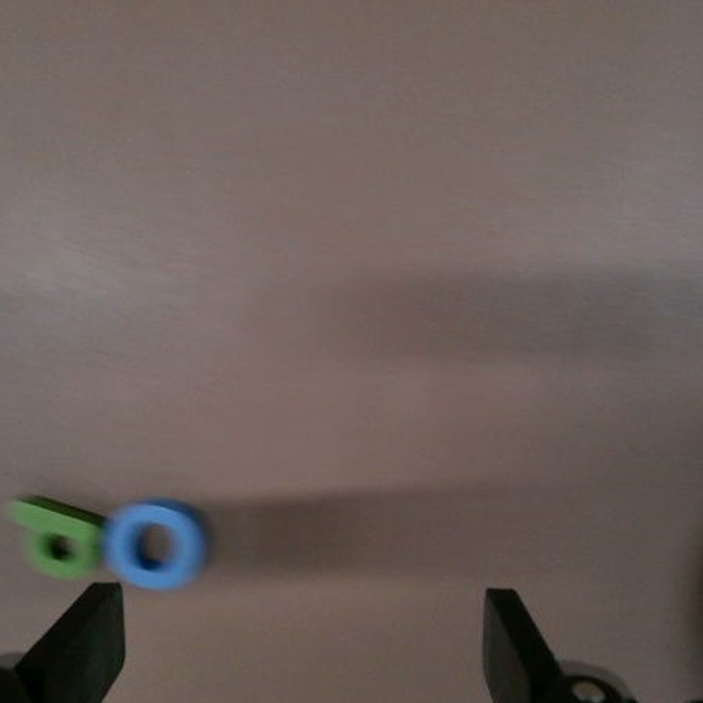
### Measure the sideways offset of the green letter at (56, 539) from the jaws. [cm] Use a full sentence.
The left-right offset of the green letter at (56, 539) with respect to the end effector is 9.6 cm left.

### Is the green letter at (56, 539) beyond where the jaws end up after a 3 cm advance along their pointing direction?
Yep.

